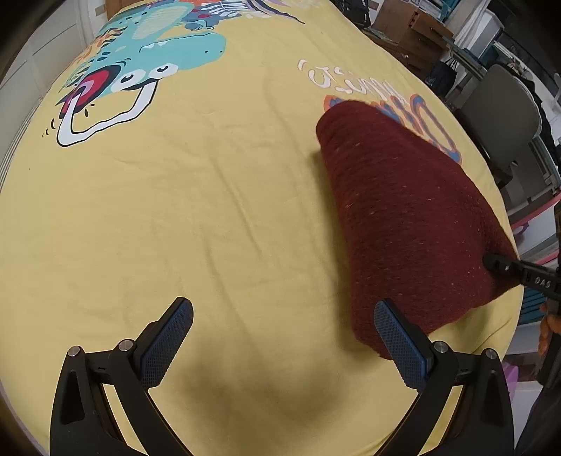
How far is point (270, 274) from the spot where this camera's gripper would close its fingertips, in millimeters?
76

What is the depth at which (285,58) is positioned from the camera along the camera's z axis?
352mm

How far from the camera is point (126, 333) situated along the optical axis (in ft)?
0.544

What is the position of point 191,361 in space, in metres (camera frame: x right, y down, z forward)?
(-0.087, 0.119, 0.170)

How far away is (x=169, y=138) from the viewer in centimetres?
23.9

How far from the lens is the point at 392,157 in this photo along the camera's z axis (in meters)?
0.167

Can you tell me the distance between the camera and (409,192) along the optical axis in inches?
6.20

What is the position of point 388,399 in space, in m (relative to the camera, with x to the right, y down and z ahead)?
(0.130, 0.198, 0.184)

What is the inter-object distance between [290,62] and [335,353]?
51.1 cm

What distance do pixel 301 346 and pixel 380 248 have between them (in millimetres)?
117

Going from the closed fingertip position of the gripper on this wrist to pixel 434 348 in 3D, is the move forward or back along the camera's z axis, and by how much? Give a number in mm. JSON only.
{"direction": "back", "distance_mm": 69}

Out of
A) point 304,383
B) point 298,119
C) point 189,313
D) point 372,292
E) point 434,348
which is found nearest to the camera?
point 434,348

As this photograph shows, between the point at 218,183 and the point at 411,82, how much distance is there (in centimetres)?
67.9

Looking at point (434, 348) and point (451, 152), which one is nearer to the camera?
point (434, 348)

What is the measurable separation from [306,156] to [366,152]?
0.095 meters

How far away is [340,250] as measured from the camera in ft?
0.735

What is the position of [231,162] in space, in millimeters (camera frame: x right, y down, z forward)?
(-59, -86, 238)

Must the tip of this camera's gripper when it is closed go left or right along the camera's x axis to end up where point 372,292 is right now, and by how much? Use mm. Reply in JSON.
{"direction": "right", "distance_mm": 73}

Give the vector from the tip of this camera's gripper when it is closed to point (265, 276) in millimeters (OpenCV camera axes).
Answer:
(-15, 4, 74)

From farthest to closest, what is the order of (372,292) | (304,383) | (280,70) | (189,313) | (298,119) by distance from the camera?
(280,70) > (298,119) > (304,383) > (372,292) > (189,313)

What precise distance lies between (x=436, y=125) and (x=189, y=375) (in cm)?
66.0

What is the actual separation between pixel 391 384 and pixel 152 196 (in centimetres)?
35.9

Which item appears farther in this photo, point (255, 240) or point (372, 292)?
point (255, 240)

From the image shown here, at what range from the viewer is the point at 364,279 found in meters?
0.168

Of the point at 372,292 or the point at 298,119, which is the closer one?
the point at 372,292

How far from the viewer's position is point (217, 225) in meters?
0.214

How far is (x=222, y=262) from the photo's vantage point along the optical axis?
0.667 ft
